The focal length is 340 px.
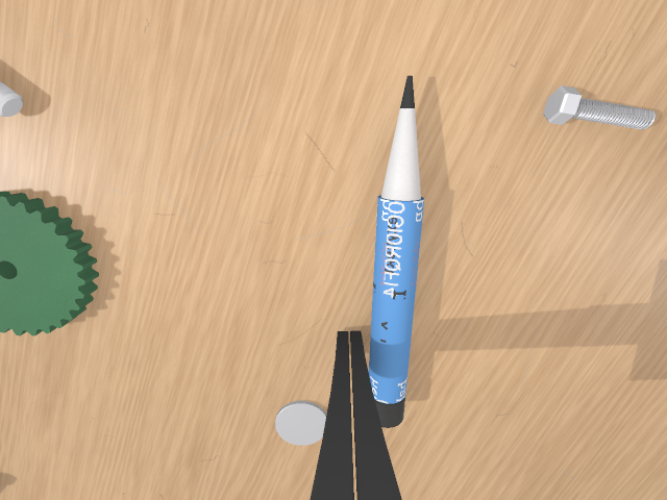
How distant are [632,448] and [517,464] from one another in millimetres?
52

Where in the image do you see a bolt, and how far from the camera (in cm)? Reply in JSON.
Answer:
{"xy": [593, 110], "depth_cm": 10.4}

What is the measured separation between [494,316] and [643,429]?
0.09 meters

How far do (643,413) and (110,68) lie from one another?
24.4cm

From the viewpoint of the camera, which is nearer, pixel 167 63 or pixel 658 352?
pixel 167 63

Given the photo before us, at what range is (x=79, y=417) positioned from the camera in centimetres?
14.7

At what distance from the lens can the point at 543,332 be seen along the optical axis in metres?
0.14

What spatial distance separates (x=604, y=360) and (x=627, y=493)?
0.263ft

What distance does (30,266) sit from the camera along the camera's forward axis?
0.384 ft

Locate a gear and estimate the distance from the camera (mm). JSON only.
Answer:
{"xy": [41, 267], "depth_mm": 117}

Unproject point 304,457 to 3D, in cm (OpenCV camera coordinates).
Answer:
(-1.3, 9.4, 15.5)

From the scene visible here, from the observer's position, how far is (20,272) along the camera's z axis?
0.386 feet

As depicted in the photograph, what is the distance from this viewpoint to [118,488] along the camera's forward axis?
6.27 inches

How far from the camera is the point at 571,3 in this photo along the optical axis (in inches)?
4.00

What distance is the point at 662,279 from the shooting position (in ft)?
0.42

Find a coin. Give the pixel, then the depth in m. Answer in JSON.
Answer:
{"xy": [300, 423], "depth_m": 0.146}

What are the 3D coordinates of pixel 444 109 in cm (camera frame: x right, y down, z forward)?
(3.6, -4.5, 11.0)

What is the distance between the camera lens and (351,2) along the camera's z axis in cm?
10.1

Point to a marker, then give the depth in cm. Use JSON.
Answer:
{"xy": [396, 268], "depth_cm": 11.1}
